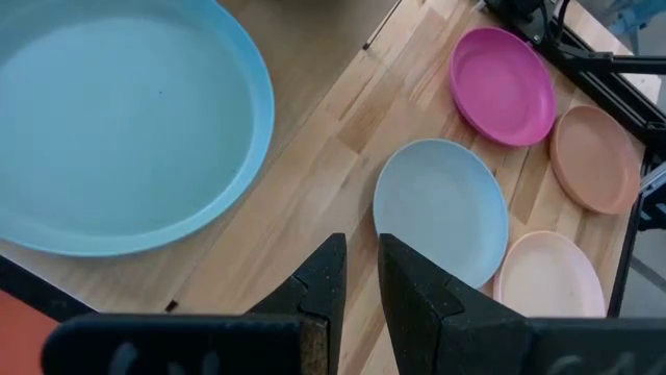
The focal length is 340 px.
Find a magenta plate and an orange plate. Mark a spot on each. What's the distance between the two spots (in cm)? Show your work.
Magenta plate: pixel (501, 79), depth ≈ 54.2 cm
Orange plate: pixel (593, 154), depth ≈ 57.5 cm
Gap in the image plane ≈ 21.3 cm
Depth gap = 57.5 − 54.2 = 3.3 cm
Distance = √(gap in the image plane² + depth gap²) = √(21.3² + 3.3²) = 21.6 cm
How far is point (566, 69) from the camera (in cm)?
59.8
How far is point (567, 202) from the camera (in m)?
0.53
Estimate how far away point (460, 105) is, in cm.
48.6
